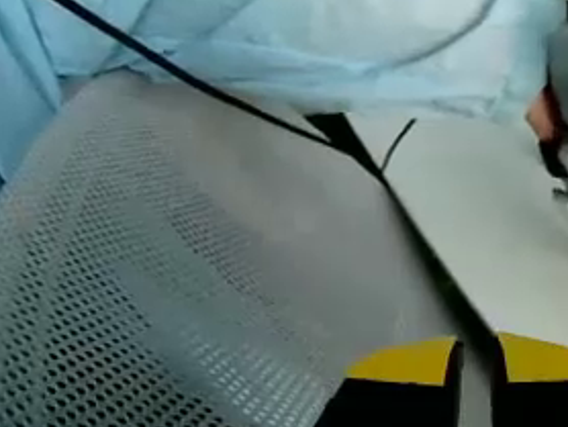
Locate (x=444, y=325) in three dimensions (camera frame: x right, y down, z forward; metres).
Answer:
(0.110, 0.084, 0.291)

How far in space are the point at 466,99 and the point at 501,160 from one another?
21.7 centimetres

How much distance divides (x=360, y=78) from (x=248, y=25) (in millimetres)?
63

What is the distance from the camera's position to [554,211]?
0.983 feet

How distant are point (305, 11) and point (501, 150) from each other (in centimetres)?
28.8

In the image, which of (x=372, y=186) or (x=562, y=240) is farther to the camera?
(x=372, y=186)

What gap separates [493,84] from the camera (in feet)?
0.596

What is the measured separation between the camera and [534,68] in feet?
0.557

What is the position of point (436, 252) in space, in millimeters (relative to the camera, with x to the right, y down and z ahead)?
(123, 33, 340)

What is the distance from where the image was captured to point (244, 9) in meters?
0.194

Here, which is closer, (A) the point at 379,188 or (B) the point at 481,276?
(B) the point at 481,276

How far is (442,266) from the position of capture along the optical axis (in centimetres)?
33.4

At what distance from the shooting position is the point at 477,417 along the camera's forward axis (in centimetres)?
22.3

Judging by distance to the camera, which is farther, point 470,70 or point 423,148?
point 423,148

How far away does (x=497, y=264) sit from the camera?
0.298 m

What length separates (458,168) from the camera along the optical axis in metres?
0.395

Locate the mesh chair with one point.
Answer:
(180, 329)

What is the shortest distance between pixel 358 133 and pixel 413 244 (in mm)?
201
